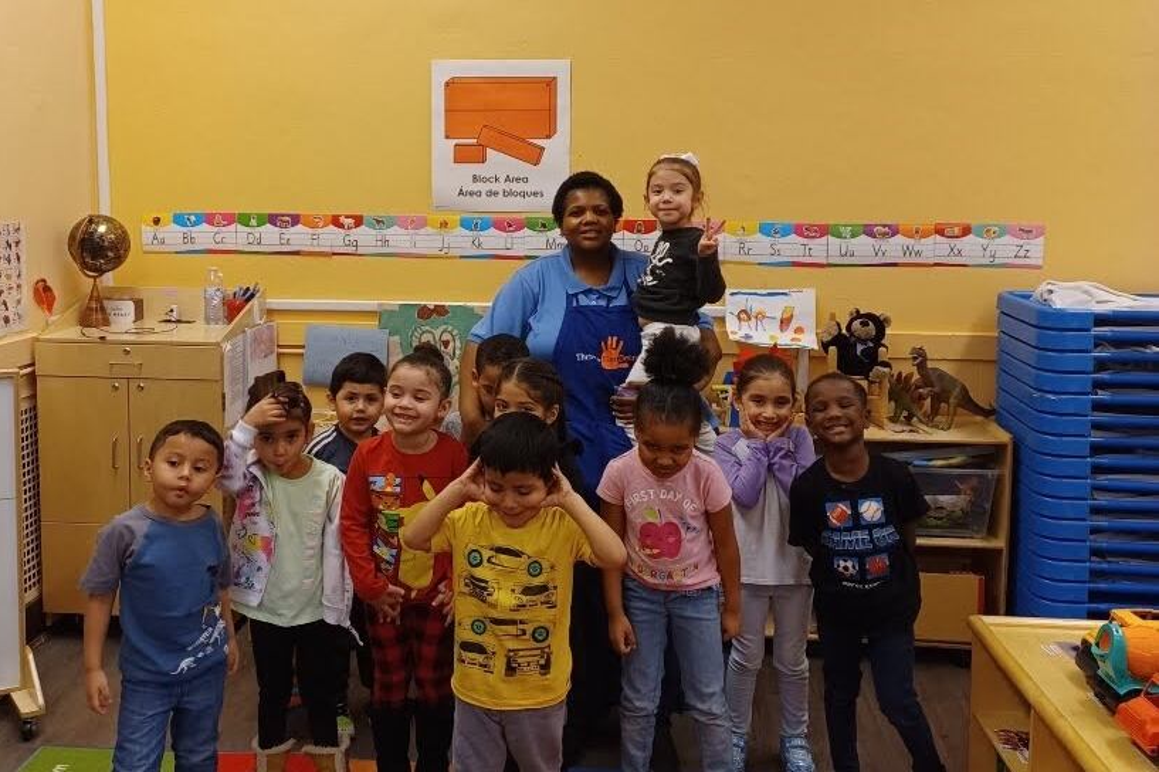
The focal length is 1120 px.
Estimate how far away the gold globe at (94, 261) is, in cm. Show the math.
Edges: (99, 213), (99, 329)
True size ≈ 38.7 cm
Size in pixels = 329 − 213 = 116 px
Depth = focal length × true size / size in pixels = 1120 × 38.7 / 116 = 373.7 cm
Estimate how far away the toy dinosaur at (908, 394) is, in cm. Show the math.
Edges: (908, 373), (908, 424)
True size ≈ 16.6 cm
Size in pixels = 424 − 373 = 51 px
Depth = focal length × true size / size in pixels = 1120 × 16.6 / 51 = 364.5 cm
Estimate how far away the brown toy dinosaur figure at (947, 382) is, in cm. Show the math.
Edges: (912, 348), (992, 417)
True size ≈ 33.7 cm
Size in pixels = √((992 − 912)² + (417 − 348)²) = 106 px
Depth = focal length × true size / size in pixels = 1120 × 33.7 / 106 = 356.1 cm
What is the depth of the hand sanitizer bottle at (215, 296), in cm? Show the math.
Edges: (214, 267), (214, 325)
True size ≈ 20.0 cm
Size in pixels = 325 − 267 = 58 px
Depth = focal length × true size / size in pixels = 1120 × 20.0 / 58 = 386.2 cm
